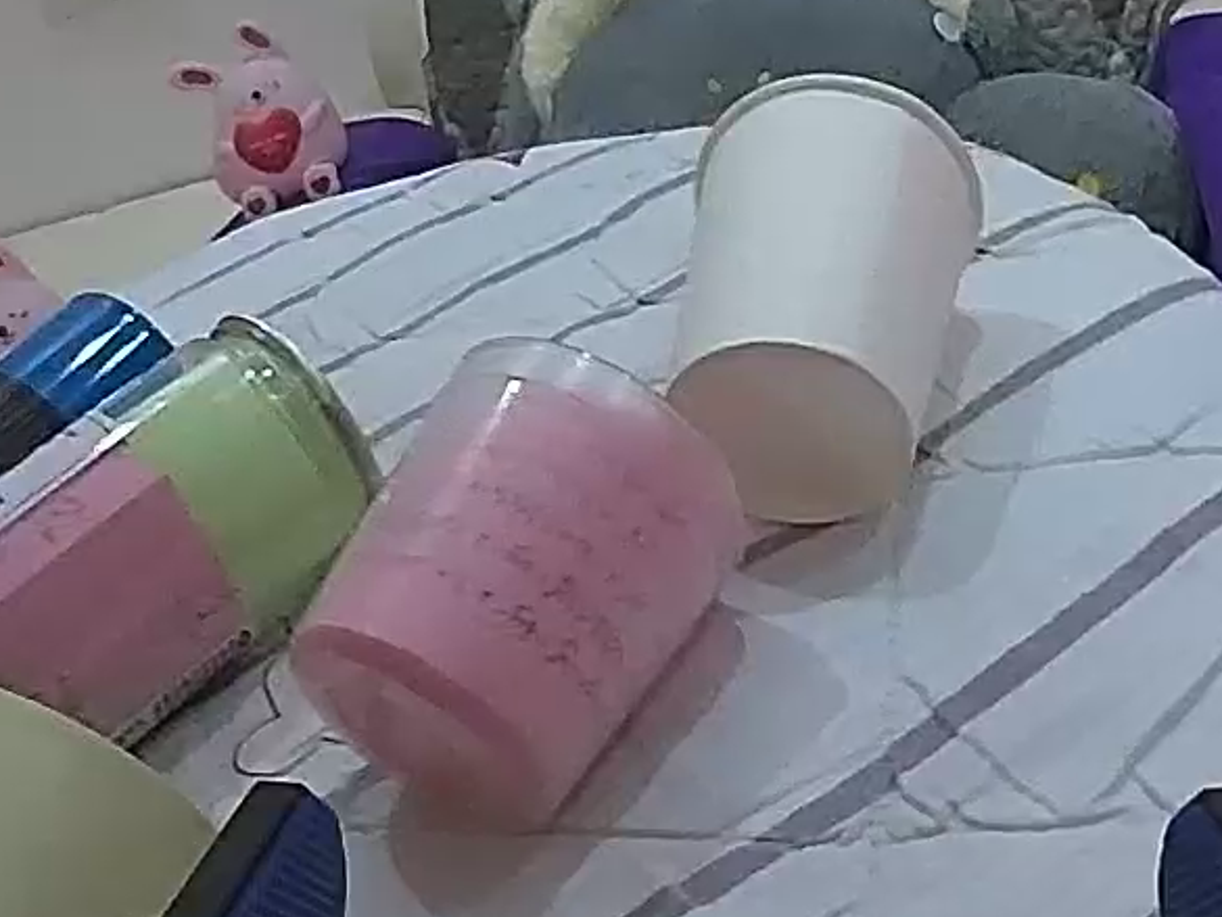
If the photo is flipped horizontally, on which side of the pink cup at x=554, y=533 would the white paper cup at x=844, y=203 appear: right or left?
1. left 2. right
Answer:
1
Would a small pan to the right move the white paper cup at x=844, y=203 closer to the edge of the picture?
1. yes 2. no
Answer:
2
